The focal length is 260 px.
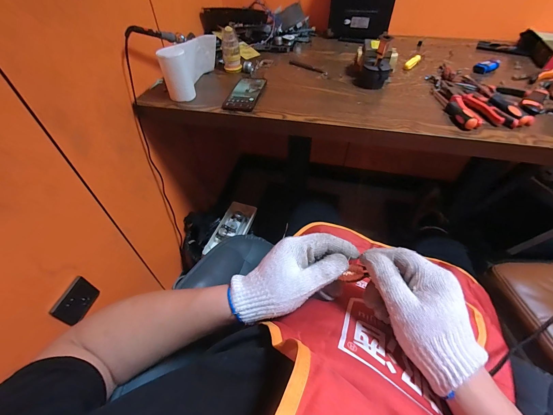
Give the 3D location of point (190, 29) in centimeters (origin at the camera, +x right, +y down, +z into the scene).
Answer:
(-25.9, -53.5, 78.6)

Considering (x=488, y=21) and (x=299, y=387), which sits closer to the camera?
(x=299, y=387)

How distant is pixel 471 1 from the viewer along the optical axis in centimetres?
88.0

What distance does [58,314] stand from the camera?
0.568m

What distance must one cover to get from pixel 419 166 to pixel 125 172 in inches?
46.82

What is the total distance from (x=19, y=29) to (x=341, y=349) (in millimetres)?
589

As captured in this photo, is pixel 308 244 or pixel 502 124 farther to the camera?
pixel 502 124

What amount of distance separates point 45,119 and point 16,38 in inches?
4.42

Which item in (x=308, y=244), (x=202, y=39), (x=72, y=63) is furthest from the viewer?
(x=202, y=39)

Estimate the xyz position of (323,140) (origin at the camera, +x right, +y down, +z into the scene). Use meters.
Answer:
(0.226, -0.323, 1.260)

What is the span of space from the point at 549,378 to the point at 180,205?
95.8cm

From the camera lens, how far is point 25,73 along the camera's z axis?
38.4 centimetres

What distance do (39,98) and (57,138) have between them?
0.071 meters

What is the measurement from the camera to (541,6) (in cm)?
81.0

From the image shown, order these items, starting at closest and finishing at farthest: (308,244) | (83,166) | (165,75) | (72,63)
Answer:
(308,244)
(72,63)
(83,166)
(165,75)

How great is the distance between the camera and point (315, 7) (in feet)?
2.970

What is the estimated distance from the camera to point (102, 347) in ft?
1.009

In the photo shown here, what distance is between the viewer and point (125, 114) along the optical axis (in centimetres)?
60.3

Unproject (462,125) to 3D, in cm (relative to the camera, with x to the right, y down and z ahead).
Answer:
(38.4, -16.8, 53.7)

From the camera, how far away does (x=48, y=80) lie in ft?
1.399

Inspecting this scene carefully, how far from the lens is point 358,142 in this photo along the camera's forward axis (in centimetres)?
126.7

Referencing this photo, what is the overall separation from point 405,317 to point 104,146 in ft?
2.096

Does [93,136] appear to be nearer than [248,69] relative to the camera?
Yes
